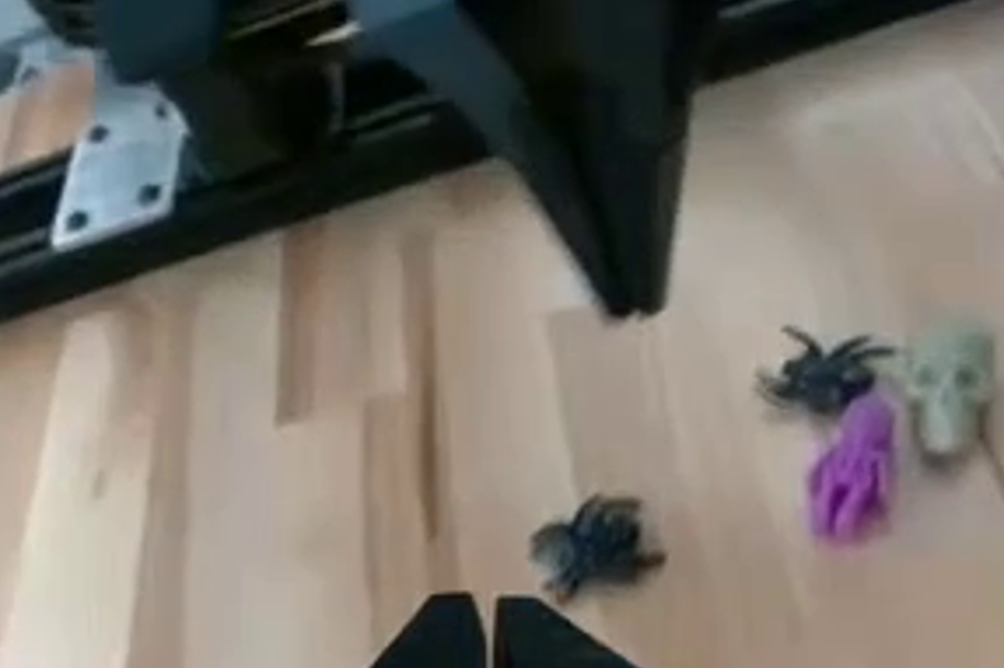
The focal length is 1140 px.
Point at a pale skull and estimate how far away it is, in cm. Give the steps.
Location: (953, 351)
Opposite edges: (949, 323), (949, 456)
Apparent size = 456 - 323 = 133 px
True size ≈ 3.1 cm
Distance from the camera = focal length × true size / apparent size = 1140 × 3.1 / 133 = 26.6 cm
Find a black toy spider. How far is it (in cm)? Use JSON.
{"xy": [830, 379], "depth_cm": 27.9}
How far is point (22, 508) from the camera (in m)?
0.366
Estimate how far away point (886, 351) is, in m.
0.278
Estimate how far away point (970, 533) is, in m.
0.246
